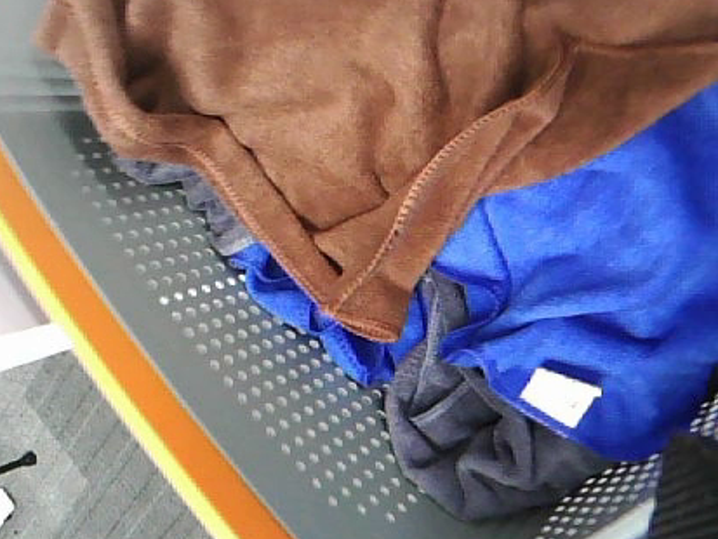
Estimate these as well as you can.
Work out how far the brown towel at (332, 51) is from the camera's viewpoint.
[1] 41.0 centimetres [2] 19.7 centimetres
1
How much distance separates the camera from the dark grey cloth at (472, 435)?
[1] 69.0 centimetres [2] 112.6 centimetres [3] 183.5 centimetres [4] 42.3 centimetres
4
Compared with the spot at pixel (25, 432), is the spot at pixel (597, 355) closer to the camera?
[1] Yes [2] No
1
